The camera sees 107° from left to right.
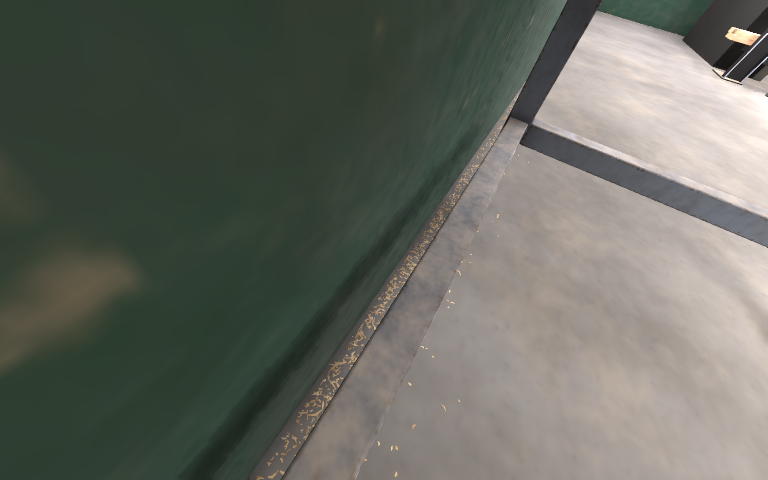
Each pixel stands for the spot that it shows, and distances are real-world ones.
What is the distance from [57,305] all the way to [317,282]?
148mm

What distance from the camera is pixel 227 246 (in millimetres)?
108

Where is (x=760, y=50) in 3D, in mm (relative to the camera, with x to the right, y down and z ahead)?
(3081, -1551, 2339)

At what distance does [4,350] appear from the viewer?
0.06 meters

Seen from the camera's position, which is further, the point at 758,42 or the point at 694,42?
the point at 694,42

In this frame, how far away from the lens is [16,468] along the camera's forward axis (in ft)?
0.25

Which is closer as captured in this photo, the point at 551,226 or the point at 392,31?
the point at 392,31

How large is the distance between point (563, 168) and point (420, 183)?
78.1 cm

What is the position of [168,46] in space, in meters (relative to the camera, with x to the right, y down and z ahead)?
(-0.046, -0.042, 0.062)

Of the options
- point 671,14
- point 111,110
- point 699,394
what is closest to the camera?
point 111,110

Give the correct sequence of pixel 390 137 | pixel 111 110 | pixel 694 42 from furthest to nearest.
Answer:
pixel 694 42 > pixel 390 137 > pixel 111 110

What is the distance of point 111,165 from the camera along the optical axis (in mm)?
63

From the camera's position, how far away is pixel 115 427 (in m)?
0.10

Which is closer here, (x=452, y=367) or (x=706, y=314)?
(x=452, y=367)

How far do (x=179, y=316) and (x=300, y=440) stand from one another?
0.33 metres

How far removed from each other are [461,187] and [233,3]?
2.394 ft

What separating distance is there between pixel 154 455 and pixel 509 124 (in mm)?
598

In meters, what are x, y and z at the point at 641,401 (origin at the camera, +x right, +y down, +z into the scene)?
(0.410, 0.257, 0.456)

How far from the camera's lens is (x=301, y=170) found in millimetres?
126

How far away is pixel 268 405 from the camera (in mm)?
253

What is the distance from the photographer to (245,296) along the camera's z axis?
0.14 meters

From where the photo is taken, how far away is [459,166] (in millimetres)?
672

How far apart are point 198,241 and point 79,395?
0.05 meters
